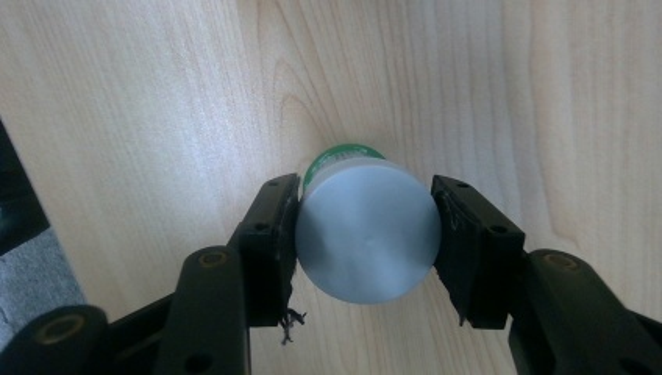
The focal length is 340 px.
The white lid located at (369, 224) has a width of 38 mm.
